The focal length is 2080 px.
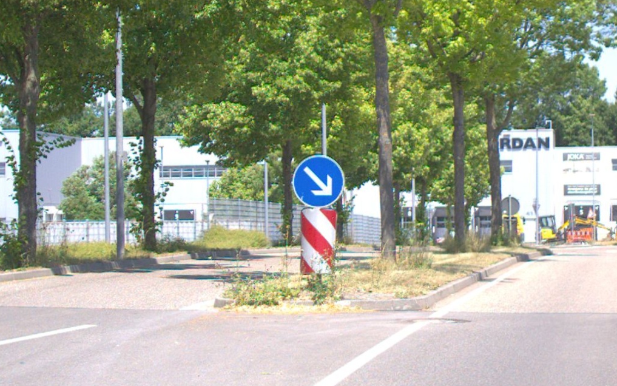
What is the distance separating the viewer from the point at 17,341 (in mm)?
17515

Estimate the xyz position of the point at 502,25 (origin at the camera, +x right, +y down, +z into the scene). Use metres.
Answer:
(3.88, -3.33, 41.66)

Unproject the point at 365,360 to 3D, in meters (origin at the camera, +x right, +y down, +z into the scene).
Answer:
(0.44, 1.28, 16.10)

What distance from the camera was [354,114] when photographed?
2741 inches

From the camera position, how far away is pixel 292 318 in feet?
71.1

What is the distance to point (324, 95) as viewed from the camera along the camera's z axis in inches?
2321

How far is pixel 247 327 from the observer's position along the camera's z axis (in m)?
19.9

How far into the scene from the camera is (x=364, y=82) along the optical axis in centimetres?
6079

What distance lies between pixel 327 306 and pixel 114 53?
14.7 metres

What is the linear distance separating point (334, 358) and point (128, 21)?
22630 mm

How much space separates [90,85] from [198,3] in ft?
26.0

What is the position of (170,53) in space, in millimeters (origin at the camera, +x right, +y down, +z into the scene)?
(-2771, -2785, 41558)

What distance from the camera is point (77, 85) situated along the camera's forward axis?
42140 millimetres

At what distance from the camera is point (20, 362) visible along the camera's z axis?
15464 millimetres

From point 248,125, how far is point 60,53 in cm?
2388

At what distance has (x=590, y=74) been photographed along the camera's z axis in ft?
185

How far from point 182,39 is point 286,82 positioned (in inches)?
656
